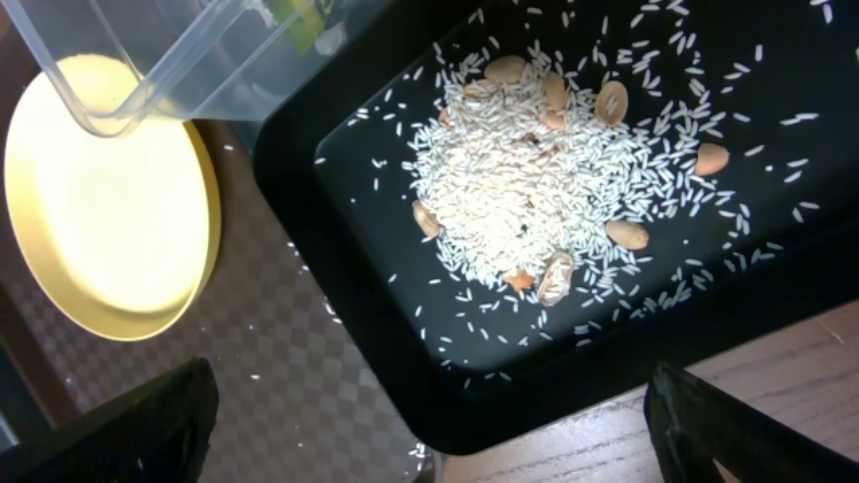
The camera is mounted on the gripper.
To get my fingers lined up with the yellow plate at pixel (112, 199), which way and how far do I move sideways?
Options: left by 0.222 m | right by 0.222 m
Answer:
left by 0.222 m
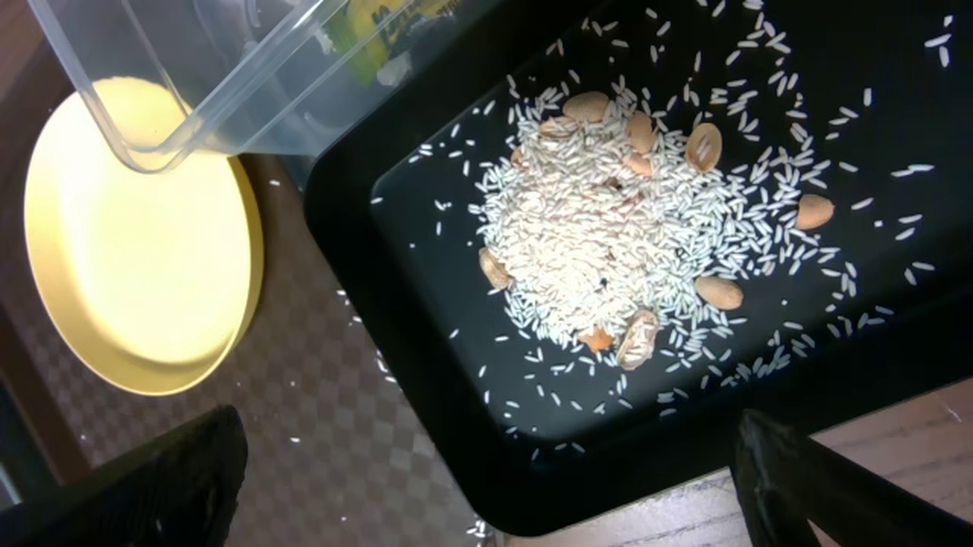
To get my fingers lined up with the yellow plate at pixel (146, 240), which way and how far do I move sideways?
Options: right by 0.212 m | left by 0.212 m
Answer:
left by 0.212 m
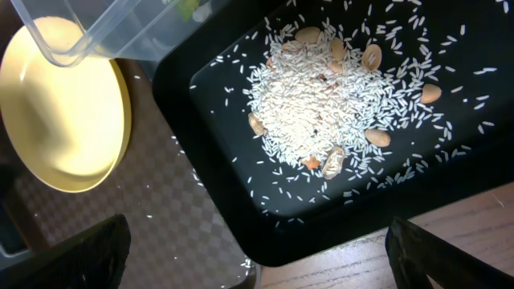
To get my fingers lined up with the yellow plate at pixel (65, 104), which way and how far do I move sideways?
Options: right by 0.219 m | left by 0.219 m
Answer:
left by 0.219 m
